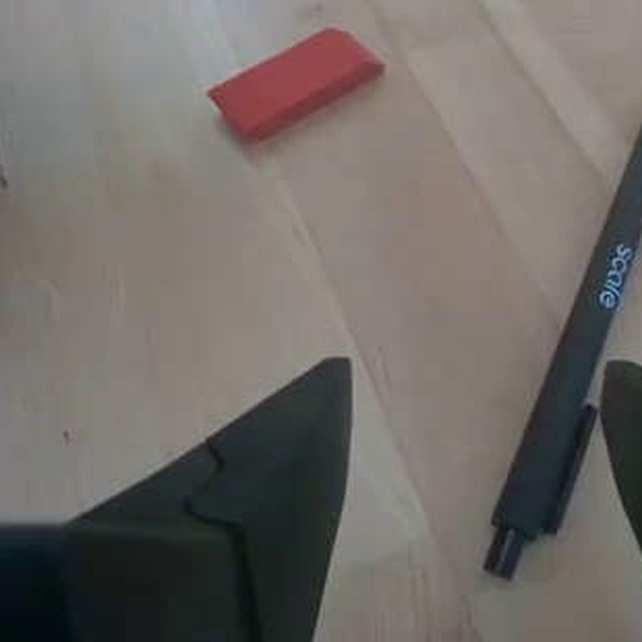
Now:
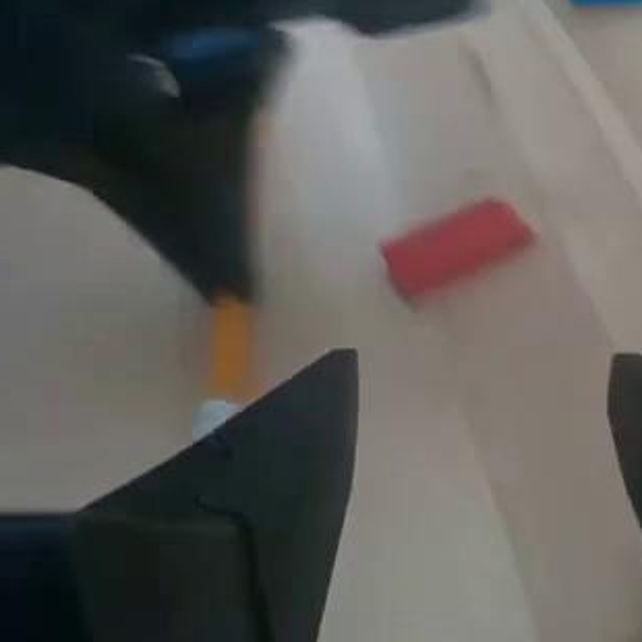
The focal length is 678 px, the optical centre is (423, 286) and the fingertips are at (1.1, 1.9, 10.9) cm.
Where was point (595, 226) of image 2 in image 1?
[447, 51]
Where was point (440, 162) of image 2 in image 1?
out of view
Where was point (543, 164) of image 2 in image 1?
out of view
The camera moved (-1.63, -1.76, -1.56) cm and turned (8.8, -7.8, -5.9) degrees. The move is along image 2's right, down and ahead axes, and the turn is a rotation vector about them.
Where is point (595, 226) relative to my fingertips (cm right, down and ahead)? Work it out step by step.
Same point in image 1: (447, 51)
Lens distortion: small
Without the rotation = (447, 51) rotated by (-8.8, 7.8, 5.9) degrees = (556, 168)
Disparity in y = 168 - 226 = -58 px
Pixels from centre = 168 - 286 = -118 px
Depth = (focal length * move down - pixels from centre * move ahead) / disparity = (678 * (-1.76) - (-118) * (-1.56)) / (-58) = (-1193.28 - 184.08) / (-58) = -1377.36 / (-58) = 23.7 cm
Right of the camera = (x - centre x) * depth / focal length = (595 - 423) * 23.7 / 678 = 6.0 cm
Down from the camera = (y - centre y) * depth / focal length = (226 - 286) * 23.7 / 678 = -2.1 cm
From the fingertips = (right, down, depth) - fingertips = (6.0, -2.1, 23.7) - (1.1, 1.9, 10.9) = (4.9, -4.0, 12.8) cm
Would the fingertips close on that exact spot? no
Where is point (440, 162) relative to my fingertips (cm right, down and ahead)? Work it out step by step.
Same point in image 1: out of view, so can't triangulate
Depth ≈ 25.3 cm
Right of the camera = (x - centre x) * depth / focal length = (440 - 423) * 25.3 / 678 = 0.6 cm
Down from the camera = (y - centre y) * depth / focal length = (162 - 286) * 25.3 / 678 = -4.6 cm
From the fingertips = (right, down, depth) - fingertips = (0.6, -4.6, 25.3) - (1.1, 1.9, 10.9) = (-0.5, -6.5, 14.4) cm
Would the fingertips close on that exact spot? no
